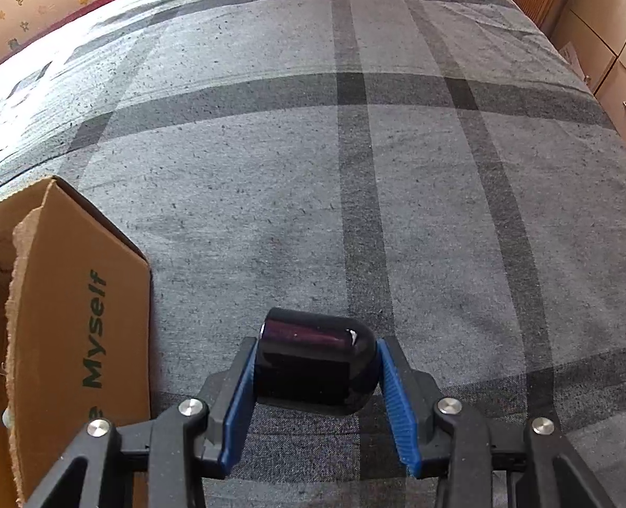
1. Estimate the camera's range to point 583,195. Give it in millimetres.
Looking through the camera, point 583,195 is about 220 mm away.
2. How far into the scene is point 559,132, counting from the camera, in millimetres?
The distance from the camera to point 559,132 is 253 mm.
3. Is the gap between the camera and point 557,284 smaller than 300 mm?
yep
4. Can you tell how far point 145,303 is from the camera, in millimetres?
Measured from the camera, point 145,303 is 204 mm away.
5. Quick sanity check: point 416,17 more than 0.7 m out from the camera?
nope
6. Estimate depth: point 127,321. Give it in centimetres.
From the viewpoint of this photo, point 127,321 is 18 cm away.
